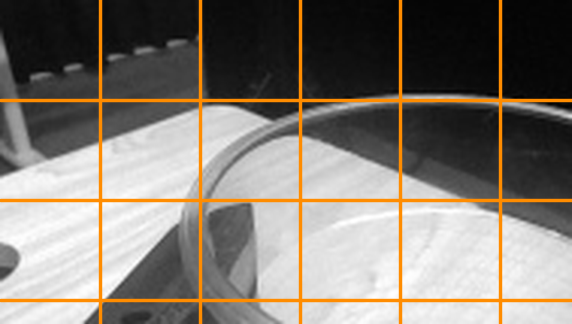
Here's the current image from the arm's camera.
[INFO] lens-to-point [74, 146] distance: 1877 mm
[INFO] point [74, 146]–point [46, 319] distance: 1600 mm
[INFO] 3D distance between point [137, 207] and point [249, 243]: 350 mm
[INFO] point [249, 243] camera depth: 96 mm
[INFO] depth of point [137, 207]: 435 mm
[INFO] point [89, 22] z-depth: 2337 mm
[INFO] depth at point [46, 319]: 341 mm
